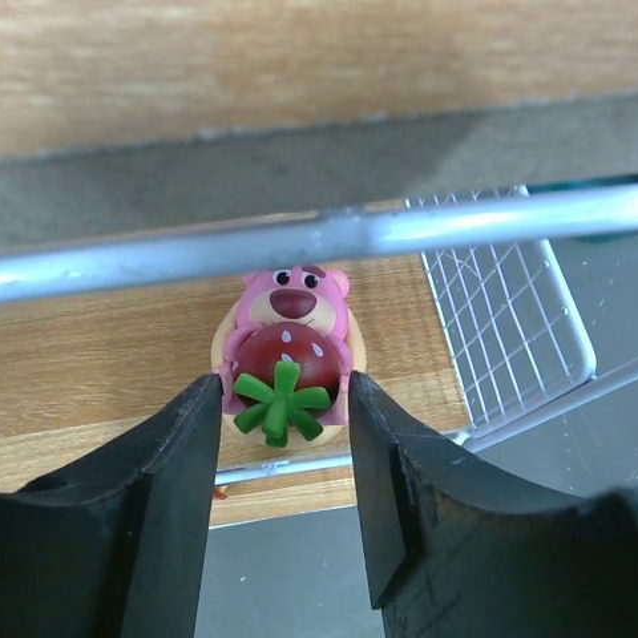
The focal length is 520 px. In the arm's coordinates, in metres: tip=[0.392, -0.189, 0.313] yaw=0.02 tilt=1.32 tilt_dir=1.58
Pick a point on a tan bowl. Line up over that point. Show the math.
Tan bowl: at (229, 326)
Spot straight below the gripper: (282, 386)
Error right in the picture ≈ -0.017 m
Error up in the picture ≈ 0.024 m
Picture right, in the arm's axes = (cos(yaw), sin(yaw)) = (cos(0.02), sin(0.02)) = (1.000, 0.020)
Picture up, in the arm's axes = (-sin(yaw), cos(yaw)) = (-0.020, 1.000)
Move = error right × picture right + error up × picture up = -0.017 × (1.000, 0.020) + 0.024 × (-0.020, 1.000) = (-0.017, 0.024) m
New position = tip + move = (0.392, -0.189) + (-0.017, 0.024) = (0.375, -0.165) m
Length of the move = √((-0.017)² + 0.024²) = 0.029 m
Already lined up (within 0.02 m)? 0.029 ≥ 0.02, so no
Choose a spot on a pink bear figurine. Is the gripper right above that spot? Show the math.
Pink bear figurine: at (306, 295)
Spot straight below the gripper: (282, 386)
Error right in the picture ≈ 0.008 m
Error up in the picture ≈ 0.029 m
Picture right, in the arm's axes = (cos(yaw), sin(yaw)) = (cos(0.02), sin(0.02)) = (1.000, 0.020)
Picture up, in the arm's axes = (-sin(yaw), cos(yaw)) = (-0.020, 1.000)
Move = error right × picture right + error up × picture up = 0.008 × (1.000, 0.020) + 0.029 × (-0.020, 1.000) = (0.007, 0.029) m
New position = tip + move = (0.392, -0.189) + (0.007, 0.029) = (0.399, -0.160) m
Length of the move = √(0.007² + 0.029²) = 0.030 m
Lined up (within 0.02 m)? 0.030 ≥ 0.02, so no
